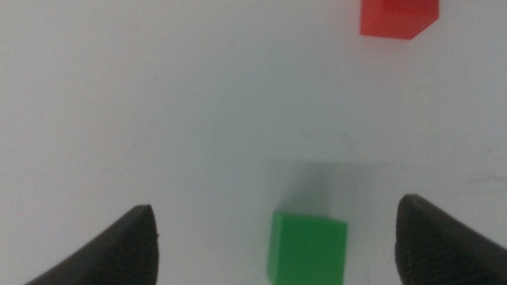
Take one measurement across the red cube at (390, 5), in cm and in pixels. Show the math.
Real size ≈ 7.0 cm
Edge pixels: (361, 5), (439, 5)
Apparent size = 439 - 361 = 78 px
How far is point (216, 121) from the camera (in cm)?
34.0
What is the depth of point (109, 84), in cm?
33.3
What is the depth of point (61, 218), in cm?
31.4
